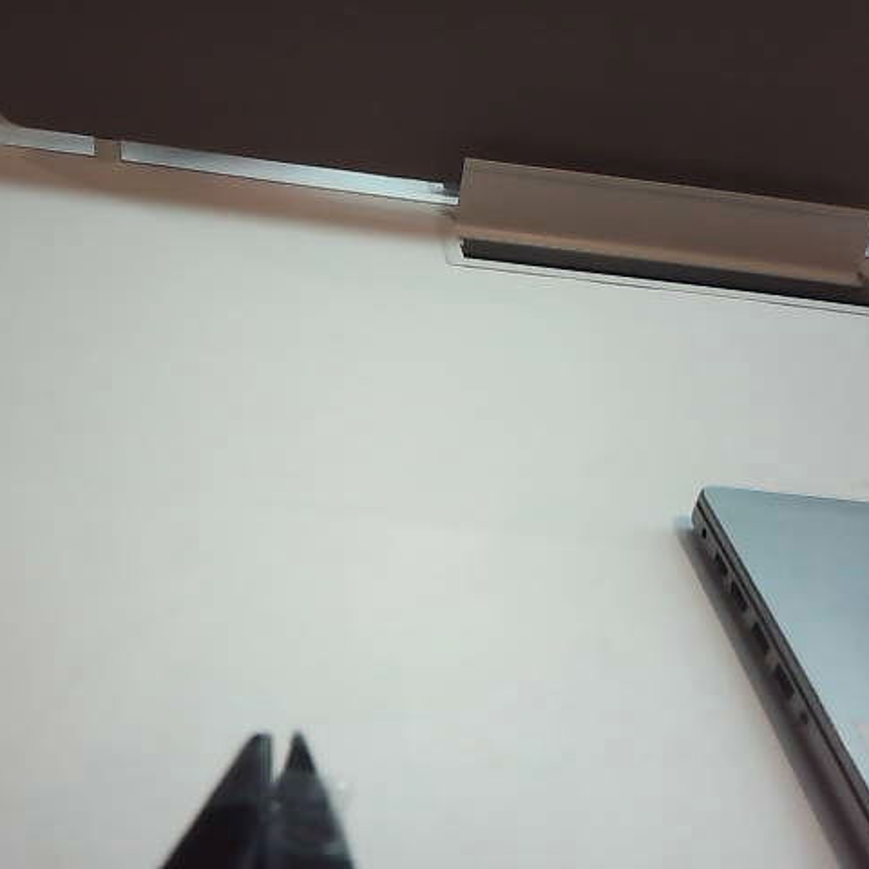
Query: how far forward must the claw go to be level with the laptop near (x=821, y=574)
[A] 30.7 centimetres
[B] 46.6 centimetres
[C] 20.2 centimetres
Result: [C]
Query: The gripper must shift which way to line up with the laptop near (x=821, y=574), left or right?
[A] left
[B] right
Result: [B]
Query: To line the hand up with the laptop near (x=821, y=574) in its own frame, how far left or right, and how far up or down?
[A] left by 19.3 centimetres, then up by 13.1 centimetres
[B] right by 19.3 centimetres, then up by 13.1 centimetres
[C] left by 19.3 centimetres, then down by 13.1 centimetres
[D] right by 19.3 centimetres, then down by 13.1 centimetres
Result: [D]
